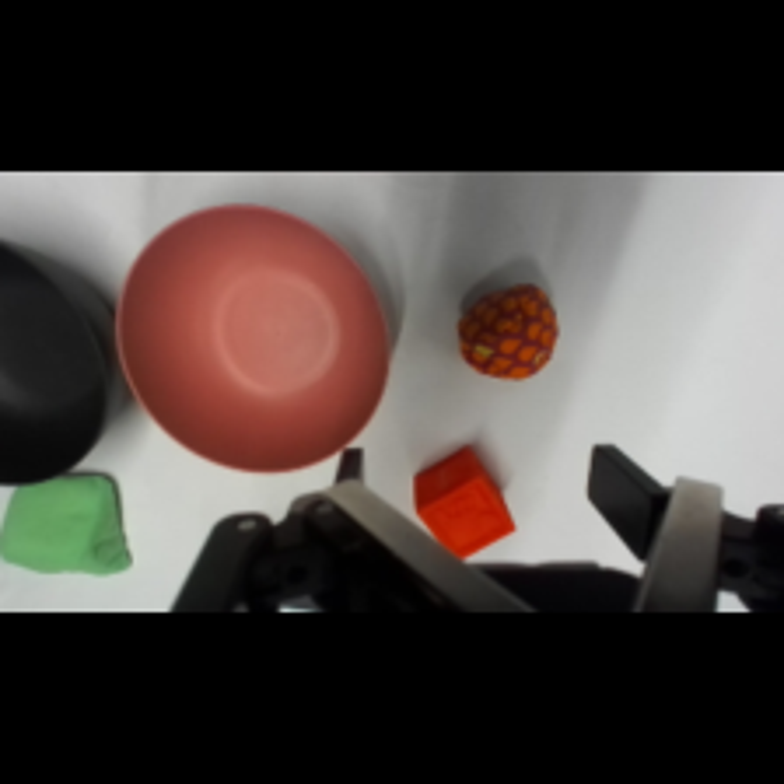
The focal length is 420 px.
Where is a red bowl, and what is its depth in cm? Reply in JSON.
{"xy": [250, 337], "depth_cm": 32.3}
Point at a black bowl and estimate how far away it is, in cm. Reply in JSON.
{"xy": [61, 386], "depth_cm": 33.8}
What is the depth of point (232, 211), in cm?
25.3
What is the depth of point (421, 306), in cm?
31.4
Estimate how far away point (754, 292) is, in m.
0.307
